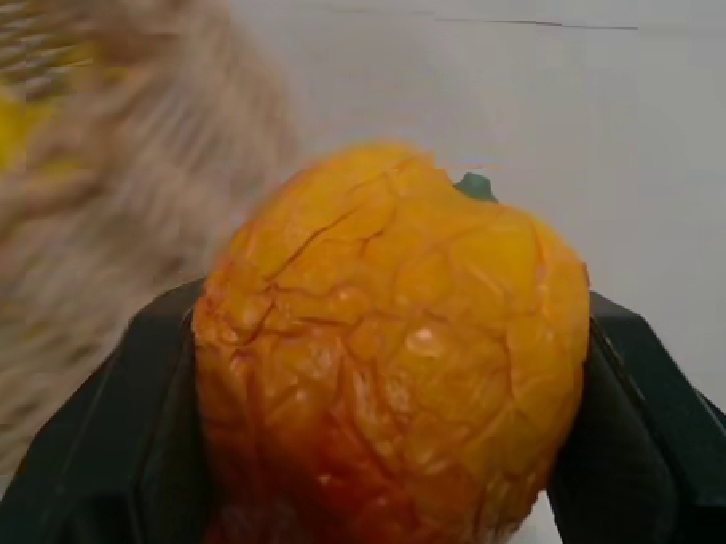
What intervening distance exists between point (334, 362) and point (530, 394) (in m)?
0.021

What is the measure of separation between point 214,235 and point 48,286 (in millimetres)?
48

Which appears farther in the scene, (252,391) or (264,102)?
(264,102)

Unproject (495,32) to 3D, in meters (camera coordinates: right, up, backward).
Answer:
(0.059, 0.108, -0.282)

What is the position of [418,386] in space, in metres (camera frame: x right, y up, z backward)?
(0.005, -0.011, -0.063)

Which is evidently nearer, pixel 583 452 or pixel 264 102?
pixel 583 452

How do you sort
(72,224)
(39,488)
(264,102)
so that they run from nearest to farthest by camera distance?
(39,488) < (72,224) < (264,102)

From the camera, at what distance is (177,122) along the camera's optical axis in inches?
6.11

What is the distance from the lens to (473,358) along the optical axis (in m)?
0.065

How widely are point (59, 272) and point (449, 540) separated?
4.12 inches

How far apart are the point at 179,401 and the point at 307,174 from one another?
0.103ft

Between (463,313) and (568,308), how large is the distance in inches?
0.56

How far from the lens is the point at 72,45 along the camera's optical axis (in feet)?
0.882

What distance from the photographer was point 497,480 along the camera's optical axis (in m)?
0.068

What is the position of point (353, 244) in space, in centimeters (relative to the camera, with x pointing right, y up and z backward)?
(-0.1, 0.3, -6.9)

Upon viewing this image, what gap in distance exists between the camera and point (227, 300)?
7.0 centimetres

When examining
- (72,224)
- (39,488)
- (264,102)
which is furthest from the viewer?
(264,102)

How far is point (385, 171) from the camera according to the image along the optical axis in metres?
0.078

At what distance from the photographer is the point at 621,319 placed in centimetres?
7.7

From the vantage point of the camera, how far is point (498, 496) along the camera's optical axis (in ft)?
0.226

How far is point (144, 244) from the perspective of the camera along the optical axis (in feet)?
0.486

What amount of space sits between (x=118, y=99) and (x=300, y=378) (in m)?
0.098
